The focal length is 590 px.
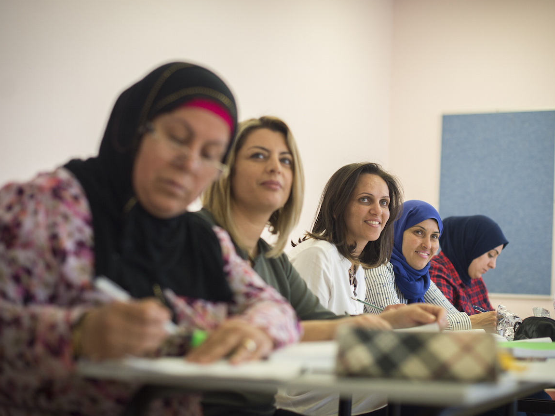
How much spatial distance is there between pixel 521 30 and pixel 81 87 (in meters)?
3.92

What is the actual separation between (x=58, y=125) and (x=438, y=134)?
3.62 meters

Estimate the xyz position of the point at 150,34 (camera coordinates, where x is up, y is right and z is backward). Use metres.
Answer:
(0.82, -0.60, -2.85)

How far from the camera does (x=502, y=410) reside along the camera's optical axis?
7.84ft

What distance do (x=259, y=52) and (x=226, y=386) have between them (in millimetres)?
3050

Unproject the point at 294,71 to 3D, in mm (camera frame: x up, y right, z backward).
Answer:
(911, 116, -3956)

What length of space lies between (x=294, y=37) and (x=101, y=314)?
3438 mm

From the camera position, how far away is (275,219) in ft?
5.95

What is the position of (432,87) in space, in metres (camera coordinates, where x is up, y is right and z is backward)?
(1.08, 1.39, -5.28)

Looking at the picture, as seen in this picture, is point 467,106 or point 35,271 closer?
point 35,271

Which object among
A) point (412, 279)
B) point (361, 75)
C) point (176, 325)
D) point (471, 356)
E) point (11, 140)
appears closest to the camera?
point (471, 356)

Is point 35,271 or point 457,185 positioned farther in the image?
point 457,185

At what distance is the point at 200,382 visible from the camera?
0.78m

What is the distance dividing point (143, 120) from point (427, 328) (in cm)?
77

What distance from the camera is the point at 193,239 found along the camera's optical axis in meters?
1.14

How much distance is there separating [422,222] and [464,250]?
810mm

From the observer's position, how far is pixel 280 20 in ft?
12.5

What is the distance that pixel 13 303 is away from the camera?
85 cm

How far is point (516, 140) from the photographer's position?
16.0ft

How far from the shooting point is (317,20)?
13.9 ft

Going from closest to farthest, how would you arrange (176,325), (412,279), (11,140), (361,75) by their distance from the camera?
1. (176,325)
2. (11,140)
3. (412,279)
4. (361,75)

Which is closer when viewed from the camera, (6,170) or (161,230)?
(161,230)

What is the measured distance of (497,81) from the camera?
16.5 ft
